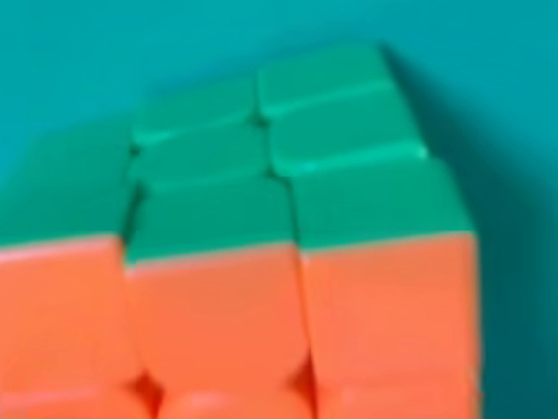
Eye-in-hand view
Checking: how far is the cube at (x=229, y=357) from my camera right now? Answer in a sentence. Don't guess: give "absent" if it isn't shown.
The distance between the camera and the cube at (x=229, y=357) comes out to 10.8 cm.

